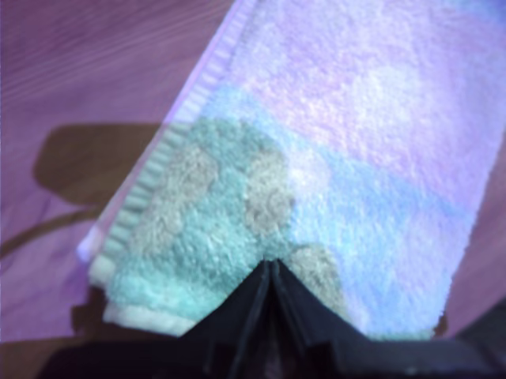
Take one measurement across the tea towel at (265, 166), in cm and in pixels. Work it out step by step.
Actual size ~ 14.2 cm
Edges: (137, 164), (489, 171)
Size in the image = sqrt((489 - 137)**2 + (171 - 164)**2) = 352 px
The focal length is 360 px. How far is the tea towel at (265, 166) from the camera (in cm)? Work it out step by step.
Distance from the camera = focal length * actual size / size in the image = 360 * 14.2 / 352 = 14.5 cm
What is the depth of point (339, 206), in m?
0.134
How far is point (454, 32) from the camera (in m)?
0.158
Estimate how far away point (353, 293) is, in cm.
12.9
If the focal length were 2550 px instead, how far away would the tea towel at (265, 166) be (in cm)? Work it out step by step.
Distance from the camera = focal length * actual size / size in the image = 2550 * 14.2 / 352 = 102.9 cm
